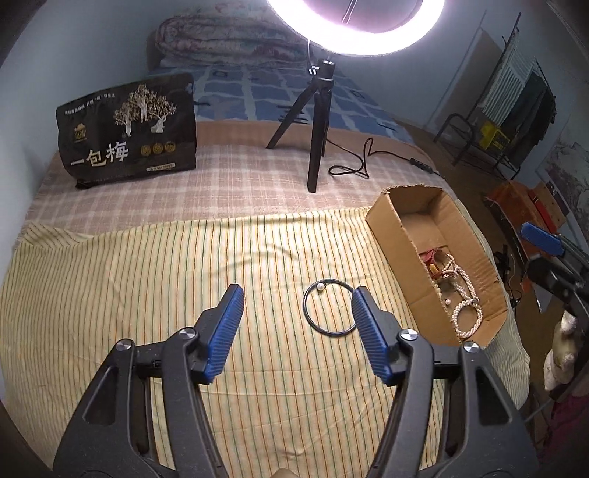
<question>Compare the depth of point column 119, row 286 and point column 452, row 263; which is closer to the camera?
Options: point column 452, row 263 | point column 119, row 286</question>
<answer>point column 119, row 286</answer>
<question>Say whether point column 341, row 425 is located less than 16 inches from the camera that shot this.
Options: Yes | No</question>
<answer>Yes</answer>
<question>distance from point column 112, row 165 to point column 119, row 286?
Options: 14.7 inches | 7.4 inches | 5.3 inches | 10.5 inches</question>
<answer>7.4 inches</answer>
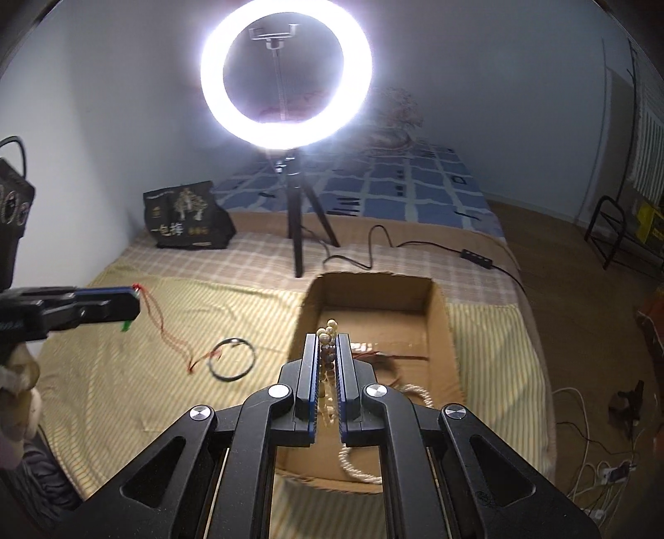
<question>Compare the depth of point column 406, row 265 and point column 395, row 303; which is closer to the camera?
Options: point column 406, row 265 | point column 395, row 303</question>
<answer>point column 395, row 303</answer>
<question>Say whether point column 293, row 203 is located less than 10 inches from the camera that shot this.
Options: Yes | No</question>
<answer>No</answer>
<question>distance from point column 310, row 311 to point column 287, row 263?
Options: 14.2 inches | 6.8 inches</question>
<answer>6.8 inches</answer>
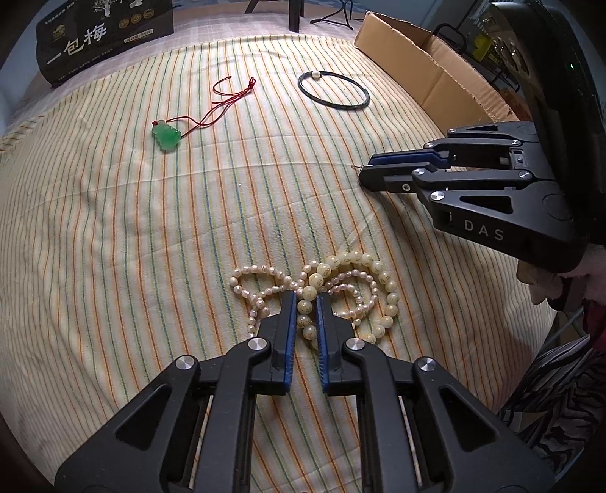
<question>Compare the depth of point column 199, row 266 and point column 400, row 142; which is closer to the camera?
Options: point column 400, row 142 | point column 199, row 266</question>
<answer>point column 199, row 266</answer>
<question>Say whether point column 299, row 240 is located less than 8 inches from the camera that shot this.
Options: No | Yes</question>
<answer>Yes</answer>
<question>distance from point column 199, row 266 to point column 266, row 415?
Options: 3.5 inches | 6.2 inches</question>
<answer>3.5 inches</answer>
